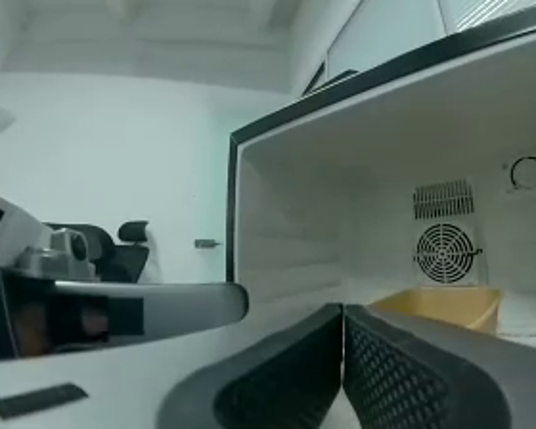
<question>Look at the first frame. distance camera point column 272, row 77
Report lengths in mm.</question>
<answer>2767</answer>
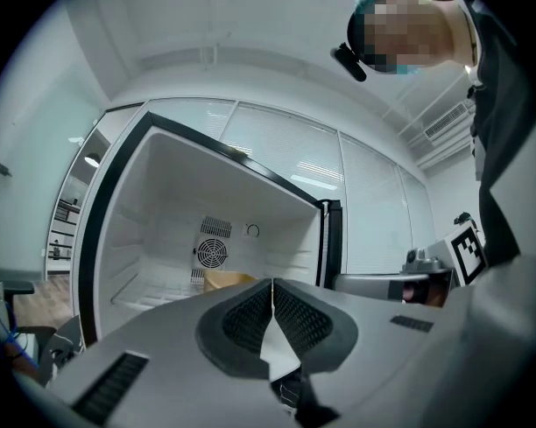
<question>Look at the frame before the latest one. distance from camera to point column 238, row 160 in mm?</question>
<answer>381</answer>
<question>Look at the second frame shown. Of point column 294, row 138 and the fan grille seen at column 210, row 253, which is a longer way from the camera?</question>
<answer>point column 294, row 138</answer>
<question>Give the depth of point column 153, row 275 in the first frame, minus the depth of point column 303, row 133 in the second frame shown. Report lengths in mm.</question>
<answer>1296</answer>
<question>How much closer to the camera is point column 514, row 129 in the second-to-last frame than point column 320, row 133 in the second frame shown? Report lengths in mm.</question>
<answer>938</answer>
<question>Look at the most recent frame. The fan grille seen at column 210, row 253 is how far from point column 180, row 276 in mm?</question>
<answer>103</answer>
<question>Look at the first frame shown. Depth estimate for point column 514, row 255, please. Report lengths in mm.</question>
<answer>272</answer>
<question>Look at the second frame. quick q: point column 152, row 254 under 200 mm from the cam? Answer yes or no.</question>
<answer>no</answer>
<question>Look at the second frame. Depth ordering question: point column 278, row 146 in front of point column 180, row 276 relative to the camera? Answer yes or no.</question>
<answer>no</answer>
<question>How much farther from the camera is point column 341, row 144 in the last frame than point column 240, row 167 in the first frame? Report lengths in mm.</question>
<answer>795</answer>
